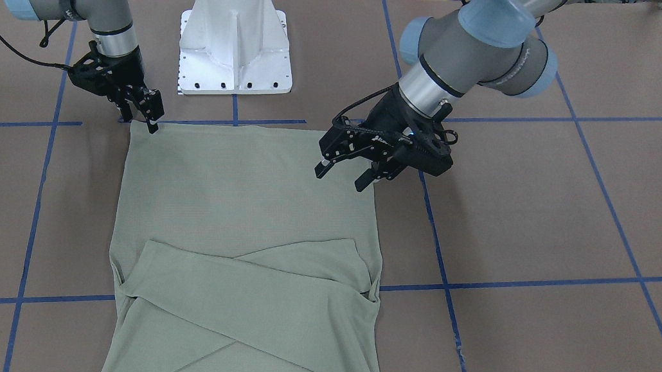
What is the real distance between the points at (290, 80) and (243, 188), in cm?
31.4
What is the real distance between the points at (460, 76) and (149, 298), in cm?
60.3
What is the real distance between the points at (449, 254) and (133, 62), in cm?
71.0
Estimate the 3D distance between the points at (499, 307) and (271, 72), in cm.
71.3
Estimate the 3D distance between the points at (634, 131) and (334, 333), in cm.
88.2
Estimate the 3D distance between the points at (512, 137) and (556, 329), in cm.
44.2
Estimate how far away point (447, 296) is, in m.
0.849
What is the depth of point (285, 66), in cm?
106.2
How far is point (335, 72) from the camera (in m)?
1.073
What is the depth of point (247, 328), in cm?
79.7
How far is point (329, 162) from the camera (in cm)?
66.6
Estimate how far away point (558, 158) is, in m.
1.002
